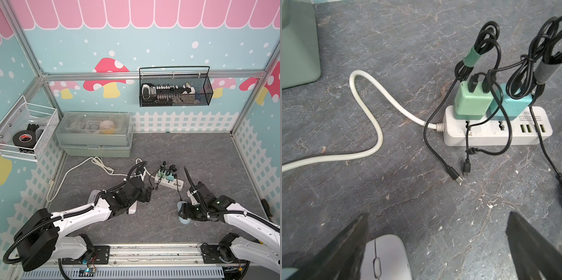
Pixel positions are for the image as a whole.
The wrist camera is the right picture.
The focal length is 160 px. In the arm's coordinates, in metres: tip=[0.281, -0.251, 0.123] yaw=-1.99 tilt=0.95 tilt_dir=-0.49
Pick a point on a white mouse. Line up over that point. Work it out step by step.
White mouse: pixel (385, 256)
Where the gripper would land: (428, 223)
Gap right in the picture ≈ -0.044 m
Gap up in the picture ≈ -0.028 m
Picture right, in the arm's axes = (cos(yaw), sin(yaw)) = (cos(-1.99), sin(-1.99)) = (-0.407, -0.913)
Picture up, in the arm's axes = (-sin(yaw), cos(yaw)) = (0.913, -0.407)
Move = gap right × picture right + gap up × picture up = -0.044 × (-0.407, -0.913) + (-0.028) × (0.913, -0.407) = (-0.008, 0.052) m
New position = tip + move = (0.281, -0.251) + (-0.008, 0.052) = (0.273, -0.199) m
Length of the move = √((-0.008)² + 0.052²) = 0.053 m
Already lined up (within 0.02 m)? 0.053 ≥ 0.02, so no
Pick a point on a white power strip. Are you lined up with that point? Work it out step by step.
White power strip: pixel (496, 135)
Where the gripper would land: (428, 223)
Gap right in the picture ≈ 0.091 m
Gap up in the picture ≈ 0.101 m
Picture right, in the arm's axes = (cos(yaw), sin(yaw)) = (cos(-1.99), sin(-1.99)) = (-0.407, -0.913)
Picture up, in the arm's axes = (-sin(yaw), cos(yaw)) = (0.913, -0.407)
Move = gap right × picture right + gap up × picture up = 0.091 × (-0.407, -0.913) + 0.101 × (0.913, -0.407) = (0.055, -0.124) m
New position = tip + move = (0.281, -0.251) + (0.055, -0.124) = (0.336, -0.375) m
Length of the move = √(0.055² + (-0.124)²) = 0.136 m
Lined up (within 0.02 m)? 0.136 ≥ 0.02, so no
